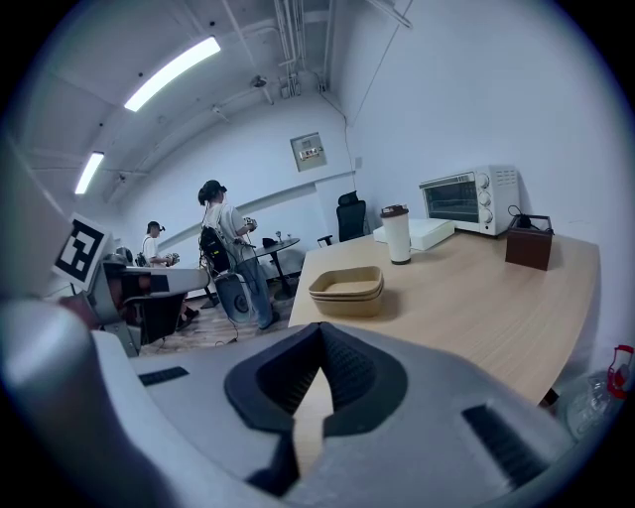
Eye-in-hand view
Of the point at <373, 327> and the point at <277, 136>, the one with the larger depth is the point at <277, 136>.
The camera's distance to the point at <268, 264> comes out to 8.3 ft.
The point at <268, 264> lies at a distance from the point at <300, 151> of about 6.4 ft.
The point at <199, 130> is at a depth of 6.2 ft.
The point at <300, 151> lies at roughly 7.0 ft from the camera.
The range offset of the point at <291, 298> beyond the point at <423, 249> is 4.7 ft.
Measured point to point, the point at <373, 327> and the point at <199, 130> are 12.1 ft apart.
